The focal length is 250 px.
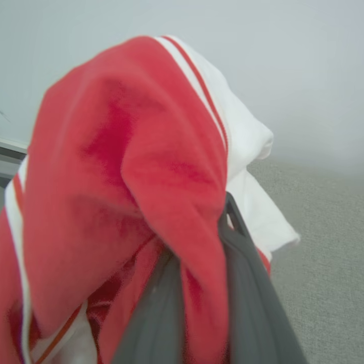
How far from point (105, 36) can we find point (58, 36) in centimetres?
9.5

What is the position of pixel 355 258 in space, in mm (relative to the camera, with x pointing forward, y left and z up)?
(255, -197, -86)

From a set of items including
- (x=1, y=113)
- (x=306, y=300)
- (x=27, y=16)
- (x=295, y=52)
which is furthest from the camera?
(x=1, y=113)

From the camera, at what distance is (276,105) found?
1.388 ft

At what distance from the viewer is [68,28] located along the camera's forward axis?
449 mm

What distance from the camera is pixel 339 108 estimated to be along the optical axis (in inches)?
15.45

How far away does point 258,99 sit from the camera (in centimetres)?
42.8

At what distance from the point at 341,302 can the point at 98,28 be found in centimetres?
52.5

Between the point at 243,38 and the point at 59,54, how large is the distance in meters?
0.346

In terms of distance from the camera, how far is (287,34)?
1.149 feet

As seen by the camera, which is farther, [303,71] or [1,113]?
[1,113]

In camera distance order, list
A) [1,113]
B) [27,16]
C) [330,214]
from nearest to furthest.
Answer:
1. [330,214]
2. [27,16]
3. [1,113]

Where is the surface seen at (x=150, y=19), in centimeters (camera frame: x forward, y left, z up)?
(39.8, 4.8, 25.6)

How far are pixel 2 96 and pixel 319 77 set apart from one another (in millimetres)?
683

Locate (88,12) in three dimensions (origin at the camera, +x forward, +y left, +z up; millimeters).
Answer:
(420, 152, 277)

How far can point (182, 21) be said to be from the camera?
0.386 m

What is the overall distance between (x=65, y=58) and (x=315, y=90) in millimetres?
459

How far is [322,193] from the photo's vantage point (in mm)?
319

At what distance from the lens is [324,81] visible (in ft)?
1.224

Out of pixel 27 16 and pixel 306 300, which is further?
pixel 27 16

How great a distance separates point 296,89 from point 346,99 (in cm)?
8.2

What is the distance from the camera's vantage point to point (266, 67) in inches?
15.35
